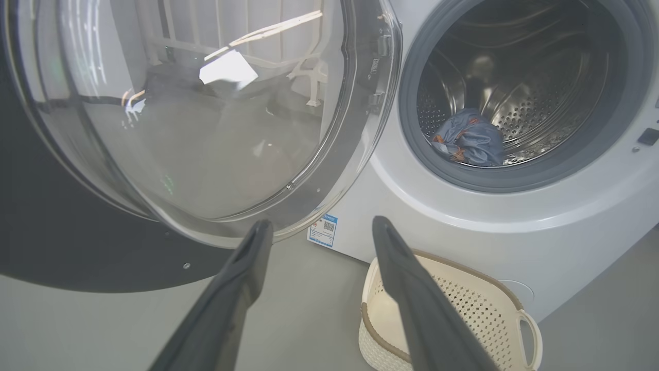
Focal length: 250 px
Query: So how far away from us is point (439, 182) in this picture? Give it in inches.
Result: Approximately 18.2 inches
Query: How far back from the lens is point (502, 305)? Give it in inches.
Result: Approximately 18.4 inches
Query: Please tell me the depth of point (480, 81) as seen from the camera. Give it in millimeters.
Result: Approximately 624 millimeters
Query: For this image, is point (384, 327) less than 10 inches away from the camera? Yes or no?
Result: No
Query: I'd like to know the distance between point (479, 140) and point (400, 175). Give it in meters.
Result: Approximately 0.176 meters
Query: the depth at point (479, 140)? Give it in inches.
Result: Approximately 19.4 inches
